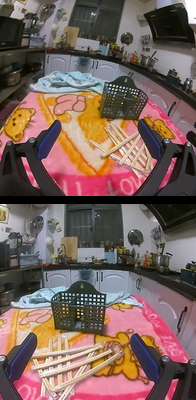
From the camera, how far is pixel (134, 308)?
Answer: approximately 57.4 centimeters
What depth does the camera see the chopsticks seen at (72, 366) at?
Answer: approximately 22.3 centimeters
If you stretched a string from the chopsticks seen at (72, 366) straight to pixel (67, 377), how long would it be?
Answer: approximately 3.1 centimeters
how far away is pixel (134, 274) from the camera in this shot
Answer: approximately 125.9 centimeters
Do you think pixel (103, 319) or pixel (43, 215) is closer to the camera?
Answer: pixel (103, 319)
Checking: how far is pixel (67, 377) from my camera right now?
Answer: approximately 19.9 centimeters
